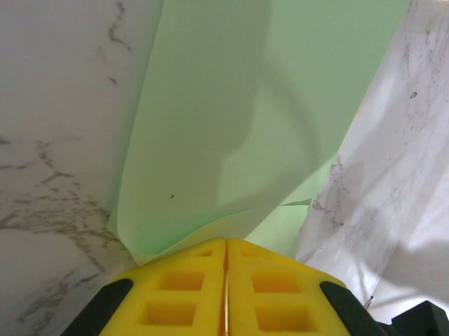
**Question:** Is the green sheet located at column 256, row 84 inside 10 centimeters of the manipulator's finger tips? Format: JSON
**Answer:** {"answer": true}

